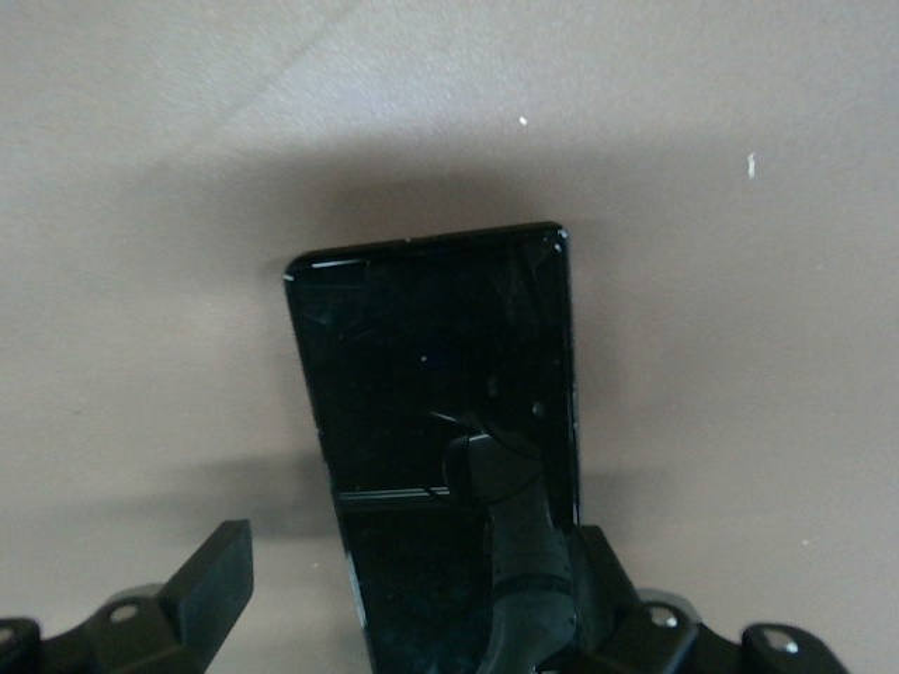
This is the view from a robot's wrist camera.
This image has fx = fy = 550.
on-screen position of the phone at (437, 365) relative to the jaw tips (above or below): above
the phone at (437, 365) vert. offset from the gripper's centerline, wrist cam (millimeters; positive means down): -55
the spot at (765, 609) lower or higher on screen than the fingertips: lower
